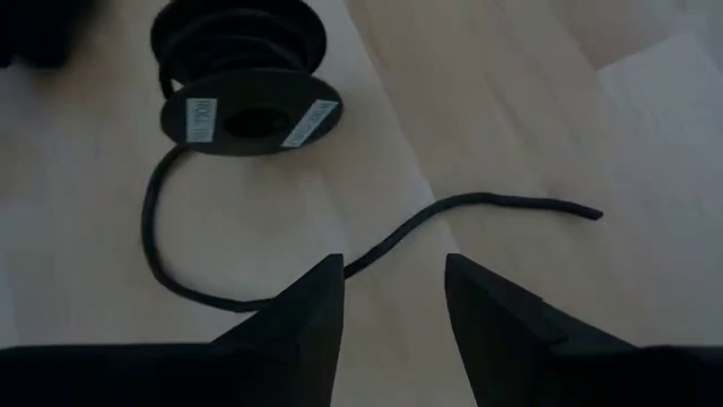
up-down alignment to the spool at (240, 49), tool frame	0.062 m up.
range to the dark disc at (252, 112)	0.129 m.
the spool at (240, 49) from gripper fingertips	0.089 m.
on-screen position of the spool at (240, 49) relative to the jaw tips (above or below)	Above.
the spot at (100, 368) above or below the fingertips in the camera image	Below.
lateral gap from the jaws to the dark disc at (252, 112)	0.050 m to the left.
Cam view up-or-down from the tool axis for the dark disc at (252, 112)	Up.
